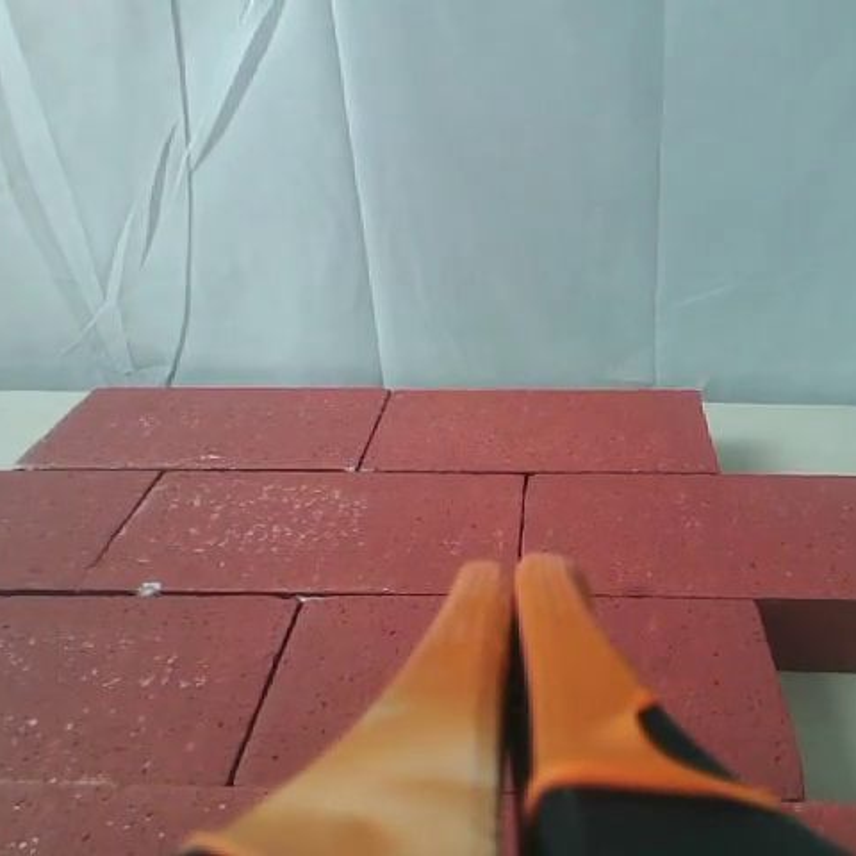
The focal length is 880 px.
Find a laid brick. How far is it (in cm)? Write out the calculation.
Location: (311, 526)
Edge pixels: (118, 534), (518, 534)
Span in pixels = 518 − 118 = 400 px
Real span ≈ 23.8 cm
Distance from the camera = focal length × real span / span in pixels = 880 × 23.8 / 400 = 52.4 cm
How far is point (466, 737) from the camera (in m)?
0.075
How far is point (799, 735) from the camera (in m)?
0.449
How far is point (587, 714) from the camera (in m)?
0.079
